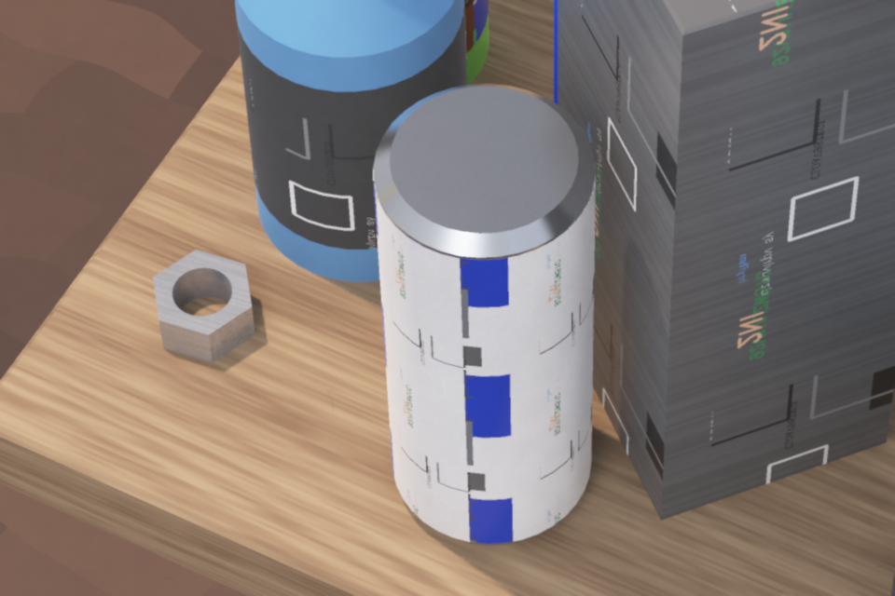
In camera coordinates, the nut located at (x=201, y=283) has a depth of 97.3 centimeters.
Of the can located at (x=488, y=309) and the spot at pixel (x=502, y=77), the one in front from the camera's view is the can located at (x=488, y=309).
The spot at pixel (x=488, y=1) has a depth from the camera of 104.0 centimeters.
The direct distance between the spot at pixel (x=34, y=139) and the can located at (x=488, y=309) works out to 113.0 centimeters.
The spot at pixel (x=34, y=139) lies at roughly 193.9 centimeters from the camera.
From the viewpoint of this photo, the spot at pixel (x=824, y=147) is 82.5 centimeters away.
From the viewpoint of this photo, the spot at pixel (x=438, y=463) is 89.7 centimeters away.
